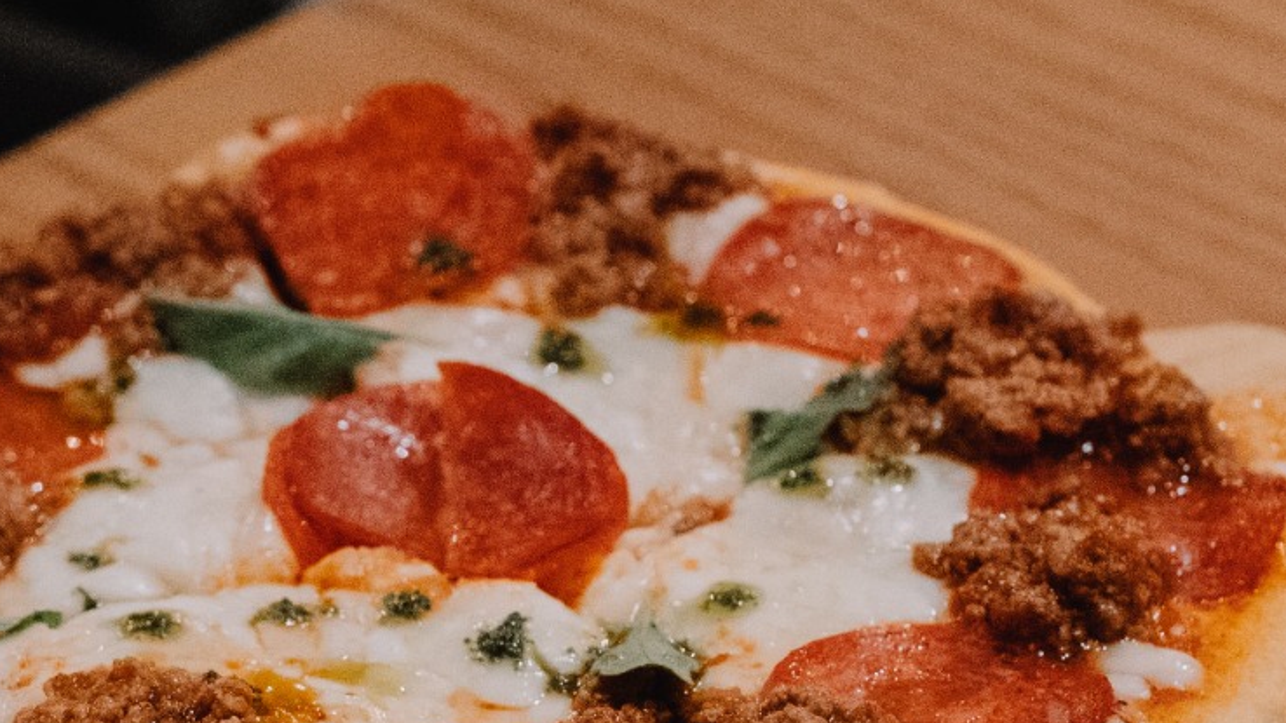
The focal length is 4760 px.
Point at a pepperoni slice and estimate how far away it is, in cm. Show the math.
Location: (453, 478)
Edge pixels: (265, 459), (631, 500)
Size in the image = sqrt((631 - 265)^2 + (500 - 459)^2) = 368 px
Actual size: about 5.5 cm
Distance from the camera = focal length * actual size / size in the image = 4760 * 5.5 / 368 = 71.1 cm
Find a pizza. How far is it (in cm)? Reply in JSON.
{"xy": [492, 587], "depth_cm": 69.7}
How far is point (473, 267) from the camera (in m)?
0.770
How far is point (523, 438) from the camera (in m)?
0.717
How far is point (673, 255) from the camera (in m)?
0.772
